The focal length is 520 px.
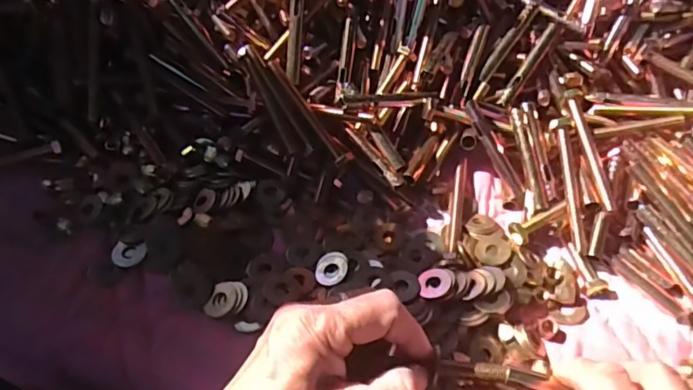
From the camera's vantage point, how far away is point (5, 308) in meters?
0.346

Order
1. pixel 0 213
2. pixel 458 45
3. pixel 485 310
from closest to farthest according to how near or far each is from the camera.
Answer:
pixel 485 310
pixel 0 213
pixel 458 45

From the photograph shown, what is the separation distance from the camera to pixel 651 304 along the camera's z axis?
361mm

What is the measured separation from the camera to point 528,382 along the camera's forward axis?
0.273 meters

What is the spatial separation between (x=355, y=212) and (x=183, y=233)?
0.431 feet

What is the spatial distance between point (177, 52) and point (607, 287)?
392 millimetres

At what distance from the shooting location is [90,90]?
43.0 cm

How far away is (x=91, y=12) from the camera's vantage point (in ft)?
1.398

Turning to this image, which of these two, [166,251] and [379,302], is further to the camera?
[166,251]

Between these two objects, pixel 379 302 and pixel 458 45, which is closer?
pixel 379 302

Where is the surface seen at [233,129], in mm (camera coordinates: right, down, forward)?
(-94, -55, 434)

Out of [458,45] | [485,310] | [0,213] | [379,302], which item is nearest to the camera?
[379,302]

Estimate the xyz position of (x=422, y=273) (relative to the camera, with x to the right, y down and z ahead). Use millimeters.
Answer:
(53, 55, 362)

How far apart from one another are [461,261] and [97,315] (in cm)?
25.1

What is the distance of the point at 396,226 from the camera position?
403mm

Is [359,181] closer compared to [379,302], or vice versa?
[379,302]

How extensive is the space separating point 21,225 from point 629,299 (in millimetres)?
439

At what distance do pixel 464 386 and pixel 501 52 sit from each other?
273mm

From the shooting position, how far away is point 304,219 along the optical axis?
40.3 cm

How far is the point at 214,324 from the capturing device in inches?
13.78

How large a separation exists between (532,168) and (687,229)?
111mm

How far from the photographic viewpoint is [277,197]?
408 millimetres

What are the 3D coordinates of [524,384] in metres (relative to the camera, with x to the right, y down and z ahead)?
(0.094, 0.100, 0.273)
